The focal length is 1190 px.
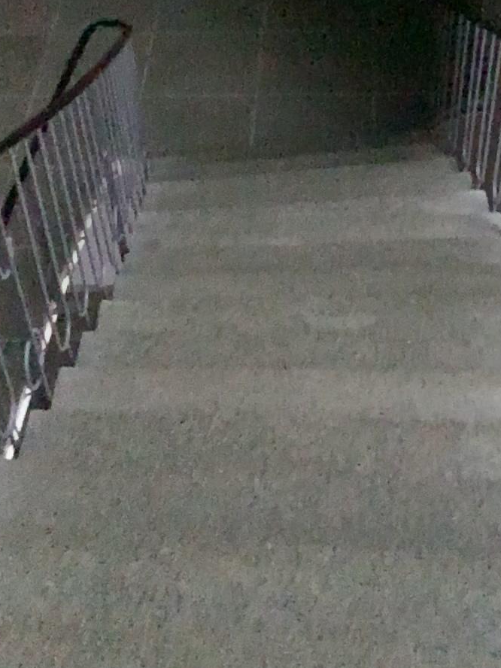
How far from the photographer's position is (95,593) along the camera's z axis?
246cm

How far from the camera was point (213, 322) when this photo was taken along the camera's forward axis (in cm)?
402

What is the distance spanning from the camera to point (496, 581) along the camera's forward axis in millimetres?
2530

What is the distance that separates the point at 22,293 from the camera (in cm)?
328

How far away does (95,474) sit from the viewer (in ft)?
9.68

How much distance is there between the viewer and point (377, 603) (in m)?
2.43

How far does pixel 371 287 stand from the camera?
430cm

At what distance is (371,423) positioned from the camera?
10.6 ft
